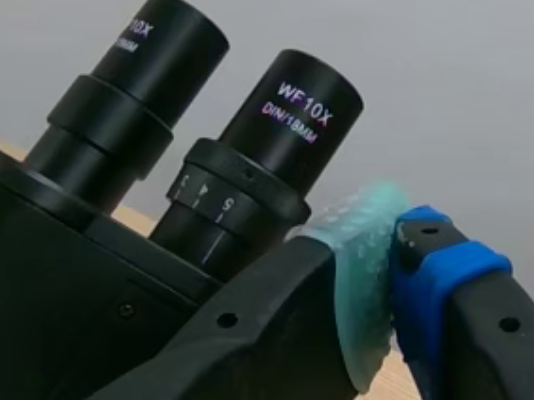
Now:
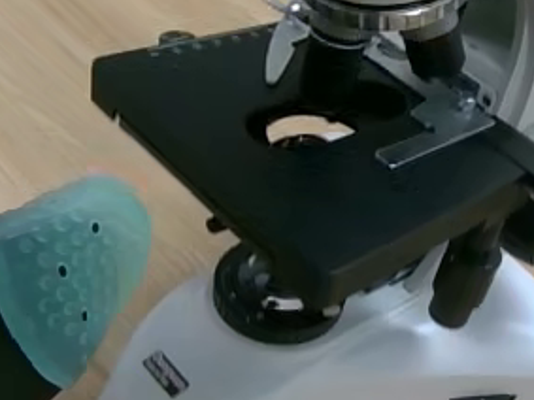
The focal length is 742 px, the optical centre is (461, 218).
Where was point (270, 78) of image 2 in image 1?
out of view
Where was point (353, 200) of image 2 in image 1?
out of view
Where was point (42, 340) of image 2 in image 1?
on the gripper
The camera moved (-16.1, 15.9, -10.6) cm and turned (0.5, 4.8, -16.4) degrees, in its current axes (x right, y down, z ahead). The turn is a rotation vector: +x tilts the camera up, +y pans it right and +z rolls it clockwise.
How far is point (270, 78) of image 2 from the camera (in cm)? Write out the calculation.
Same point in image 1: out of view, so can't triangulate
Depth by eye: about 30.4 cm
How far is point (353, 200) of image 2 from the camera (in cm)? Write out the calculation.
Same point in image 1: out of view, so can't triangulate
Depth by eye: about 26.4 cm
